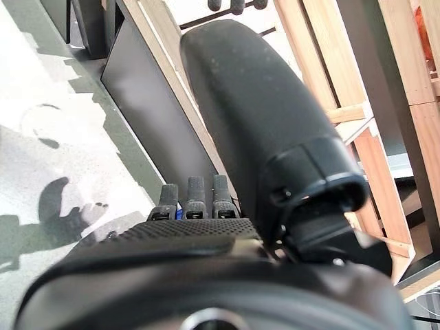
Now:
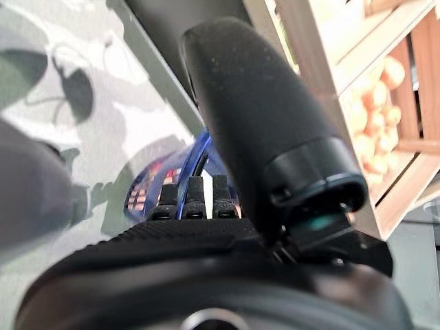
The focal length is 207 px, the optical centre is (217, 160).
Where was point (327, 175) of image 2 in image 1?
on the gripper
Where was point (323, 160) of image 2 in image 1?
on the gripper
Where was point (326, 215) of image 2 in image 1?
on the gripper
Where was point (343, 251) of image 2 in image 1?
on the gripper
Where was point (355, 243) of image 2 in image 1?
on the gripper
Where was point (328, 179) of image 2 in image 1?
on the gripper
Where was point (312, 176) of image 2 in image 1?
on the gripper
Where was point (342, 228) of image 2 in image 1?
on the gripper
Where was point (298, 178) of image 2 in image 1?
on the gripper
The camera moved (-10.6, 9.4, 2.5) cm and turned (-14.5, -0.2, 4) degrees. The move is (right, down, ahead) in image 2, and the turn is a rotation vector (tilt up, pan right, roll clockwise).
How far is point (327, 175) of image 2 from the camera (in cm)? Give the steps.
In image 1: it moves with the camera, so can't triangulate
Depth by eye ≈ 4.8 cm
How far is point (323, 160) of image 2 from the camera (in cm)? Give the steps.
In image 1: it moves with the camera, so can't triangulate
Depth by eye ≈ 5.0 cm
